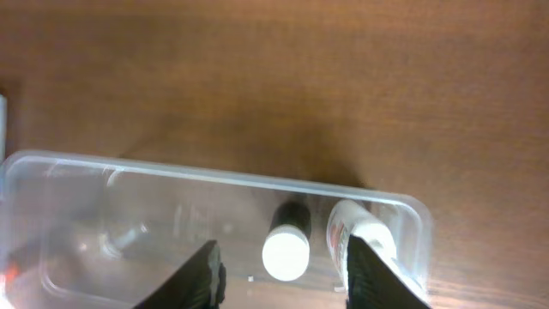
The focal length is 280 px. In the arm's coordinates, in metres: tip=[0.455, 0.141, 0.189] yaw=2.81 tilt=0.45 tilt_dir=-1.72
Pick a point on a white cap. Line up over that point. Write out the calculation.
White cap: pixel (286, 243)
Spot straight below the gripper: (290, 189)
Offset right in the picture ~ 0.002 m
Offset up in the picture ~ -0.021 m
Picture right, in the arm's axes = (cos(yaw), sin(yaw)) = (cos(2.81), sin(2.81)) = (-0.946, 0.326)
Picture up, in the arm's axes = (-sin(yaw), cos(yaw)) = (-0.326, -0.946)
Move = offset right * picture right + offset up * picture up = 0.002 * (-0.946, 0.326) + (-0.021) * (-0.326, -0.946) = (0.005, 0.021) m
New position = tip + move = (0.455, 0.141) + (0.005, 0.021) = (0.460, 0.162) m
Distance to move = sqrt(0.005**2 + 0.021**2) = 0.022 m
Lined up before moving (within 0.02 m)? 0.022 >= 0.02, so no
